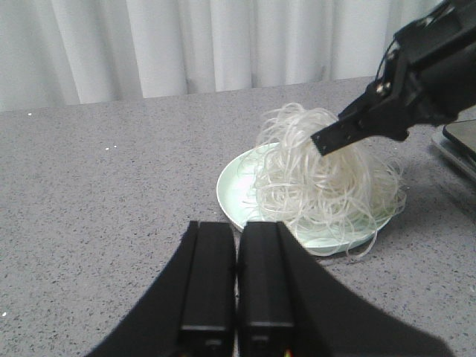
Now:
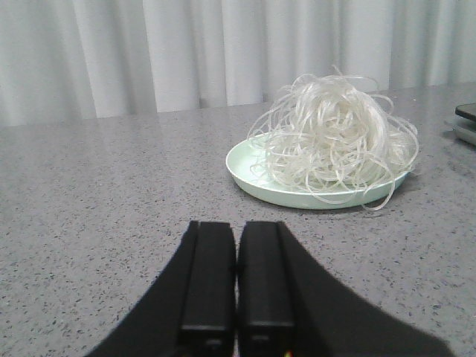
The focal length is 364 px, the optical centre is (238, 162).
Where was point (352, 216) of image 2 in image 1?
[337, 262]
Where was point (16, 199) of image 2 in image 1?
[6, 226]
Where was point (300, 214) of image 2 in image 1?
hidden
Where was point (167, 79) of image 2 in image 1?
[153, 64]
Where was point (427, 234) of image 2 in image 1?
[404, 291]
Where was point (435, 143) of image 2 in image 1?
[420, 161]
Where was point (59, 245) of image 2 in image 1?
[54, 294]
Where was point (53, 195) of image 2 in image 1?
[44, 221]
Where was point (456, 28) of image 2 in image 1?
hidden
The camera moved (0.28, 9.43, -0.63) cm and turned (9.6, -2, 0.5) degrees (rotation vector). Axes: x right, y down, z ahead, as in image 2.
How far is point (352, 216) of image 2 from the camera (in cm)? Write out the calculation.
Match in image 1: (337, 262)
Lens distortion: small
With the camera's turn undone = (337, 262) rotated by (-9.6, 2, -0.5) degrees = (359, 332)
Shift in y = 332 - 216 = 116 px
Pixels from centre = 332 - 162 = 170 px
Depth = (focal length × move down - pixels from centre × move ahead) / shift = (364 × 9.43 - 170 × (-0.63)) / 116 = (3432.52 - (-107.1)) / 116 = 3539.62 / 116 = 30.5 cm
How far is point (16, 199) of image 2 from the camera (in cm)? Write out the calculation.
Match in image 1: (6, 226)
Lens distortion: small
With the camera's turn undone = (6, 226) rotated by (-9.6, 2, -0.5) degrees = (14, 291)
Shift in y = 291 - 199 = 92 px
Pixels from centre = 291 - 162 = 129 px
Depth = (focal length × move down - pixels from centre × move ahead) / shift = (364 × 9.43 - 129 × (-0.63)) / 92 = (3432.52 - (-81.27)) / 92 = 3513.79 / 92 = 38.2 cm
